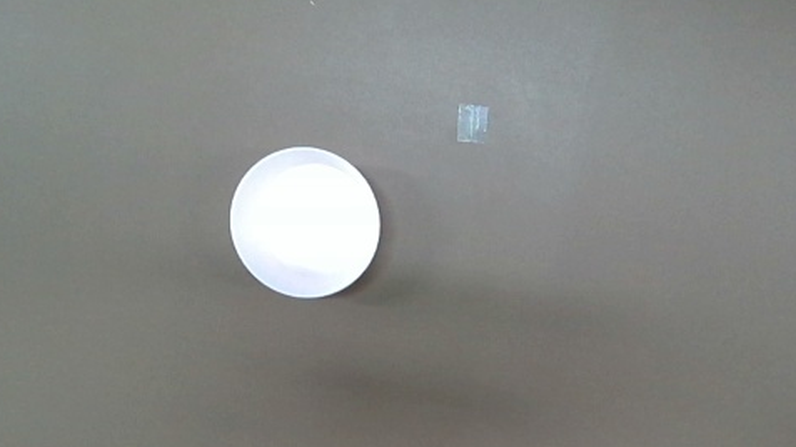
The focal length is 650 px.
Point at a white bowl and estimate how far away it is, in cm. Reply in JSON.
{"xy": [306, 222], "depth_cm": 54.7}
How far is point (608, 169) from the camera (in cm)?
54.2
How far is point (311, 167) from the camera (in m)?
0.54
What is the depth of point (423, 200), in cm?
55.3
